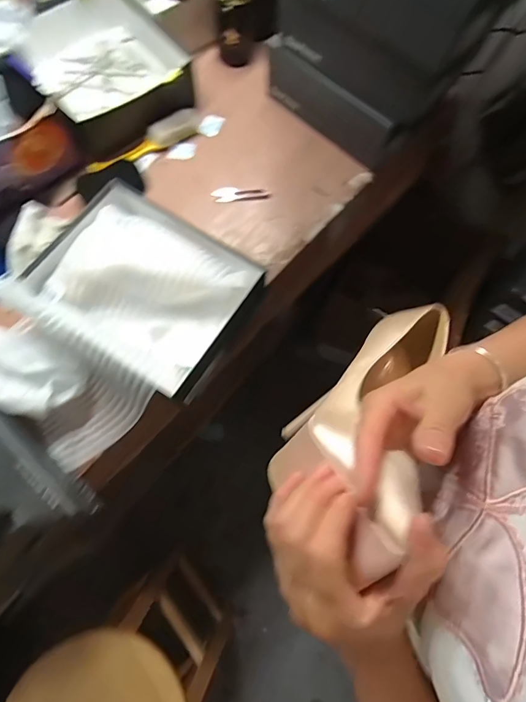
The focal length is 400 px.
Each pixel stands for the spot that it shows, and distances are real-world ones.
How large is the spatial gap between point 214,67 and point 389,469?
88.4 cm

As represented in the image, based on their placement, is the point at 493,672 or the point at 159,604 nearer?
the point at 493,672

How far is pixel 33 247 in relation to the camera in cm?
68.9

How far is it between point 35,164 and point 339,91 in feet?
1.771

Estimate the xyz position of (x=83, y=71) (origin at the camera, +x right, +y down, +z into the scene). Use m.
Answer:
(-0.394, -0.612, 0.848)

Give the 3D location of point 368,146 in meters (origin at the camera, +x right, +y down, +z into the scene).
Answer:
(0.214, -0.421, 0.812)

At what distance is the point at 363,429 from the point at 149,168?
0.684 meters

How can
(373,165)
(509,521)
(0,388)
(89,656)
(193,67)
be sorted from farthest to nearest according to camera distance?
(373,165)
(193,67)
(89,656)
(0,388)
(509,521)

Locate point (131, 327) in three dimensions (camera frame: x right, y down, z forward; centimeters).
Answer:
(-21.9, -4.0, 66.5)

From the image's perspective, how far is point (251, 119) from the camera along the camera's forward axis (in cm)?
82.9

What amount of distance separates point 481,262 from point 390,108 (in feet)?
1.782

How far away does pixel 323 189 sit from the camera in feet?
2.574

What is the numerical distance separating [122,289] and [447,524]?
1.777 ft

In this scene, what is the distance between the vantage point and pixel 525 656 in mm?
209

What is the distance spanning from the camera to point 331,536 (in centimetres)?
23.3

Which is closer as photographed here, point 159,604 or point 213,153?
point 213,153

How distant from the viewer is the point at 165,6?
75.2cm

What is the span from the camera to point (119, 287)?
63.4cm

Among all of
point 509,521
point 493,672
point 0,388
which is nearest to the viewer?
point 493,672

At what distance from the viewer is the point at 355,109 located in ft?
2.284

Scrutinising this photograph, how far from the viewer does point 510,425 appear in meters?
0.277

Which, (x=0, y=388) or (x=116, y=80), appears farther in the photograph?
(x=116, y=80)

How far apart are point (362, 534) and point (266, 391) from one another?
0.743 meters
